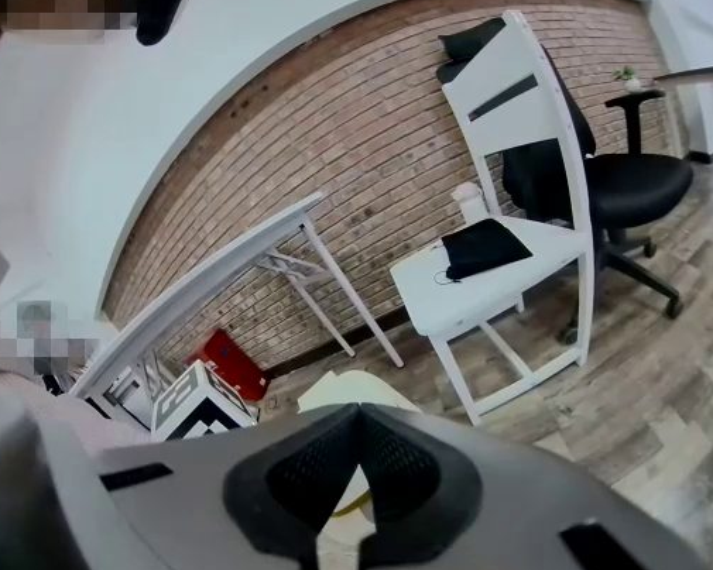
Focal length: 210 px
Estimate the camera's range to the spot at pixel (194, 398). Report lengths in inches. ~4.6 inches
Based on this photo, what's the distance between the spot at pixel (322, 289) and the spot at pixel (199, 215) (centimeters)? ~79.0 centimeters
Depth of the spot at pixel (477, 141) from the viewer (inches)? ~19.3 inches
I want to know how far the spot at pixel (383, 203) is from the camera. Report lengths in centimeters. ~91.5 centimeters
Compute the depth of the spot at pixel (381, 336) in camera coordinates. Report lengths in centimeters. ~81.0 centimeters
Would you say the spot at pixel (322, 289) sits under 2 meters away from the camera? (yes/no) yes
